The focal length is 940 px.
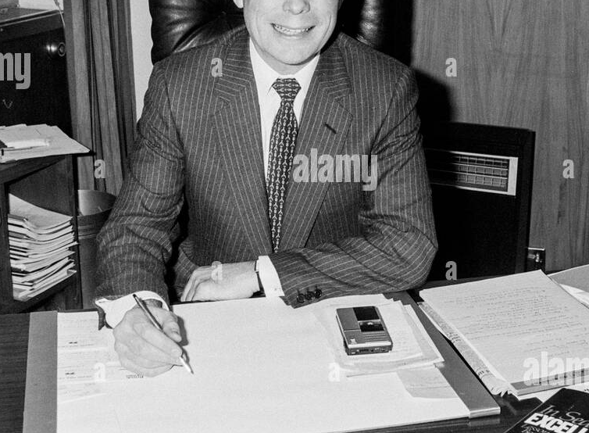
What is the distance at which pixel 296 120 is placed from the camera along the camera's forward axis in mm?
1752

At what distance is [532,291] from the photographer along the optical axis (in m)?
1.38

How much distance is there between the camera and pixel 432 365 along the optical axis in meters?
1.19

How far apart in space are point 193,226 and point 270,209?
0.16 meters

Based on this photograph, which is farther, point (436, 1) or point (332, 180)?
point (436, 1)

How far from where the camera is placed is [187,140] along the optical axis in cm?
172

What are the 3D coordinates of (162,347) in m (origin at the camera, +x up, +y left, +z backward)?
(-0.16, 0.16, -1.16)

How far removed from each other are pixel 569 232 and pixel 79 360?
227 centimetres

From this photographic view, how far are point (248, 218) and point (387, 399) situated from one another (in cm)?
68

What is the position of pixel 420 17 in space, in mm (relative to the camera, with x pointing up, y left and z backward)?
(661, -419, -3119)

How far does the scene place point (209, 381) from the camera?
1.15 m

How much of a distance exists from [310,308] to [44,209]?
1627 mm

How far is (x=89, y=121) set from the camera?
10.2 ft

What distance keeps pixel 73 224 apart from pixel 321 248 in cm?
137

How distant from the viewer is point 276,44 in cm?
170

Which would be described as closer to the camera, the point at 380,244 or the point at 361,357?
the point at 361,357

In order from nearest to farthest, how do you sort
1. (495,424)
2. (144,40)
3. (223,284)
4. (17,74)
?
(495,424)
(223,284)
(17,74)
(144,40)

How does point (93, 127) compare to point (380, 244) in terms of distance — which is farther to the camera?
point (93, 127)

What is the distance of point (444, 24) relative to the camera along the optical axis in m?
3.10

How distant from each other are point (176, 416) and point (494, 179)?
205cm

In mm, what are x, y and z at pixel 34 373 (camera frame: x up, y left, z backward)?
(-195, 322, -1192)

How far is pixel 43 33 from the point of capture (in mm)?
2988

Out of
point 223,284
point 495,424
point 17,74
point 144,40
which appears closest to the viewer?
point 495,424
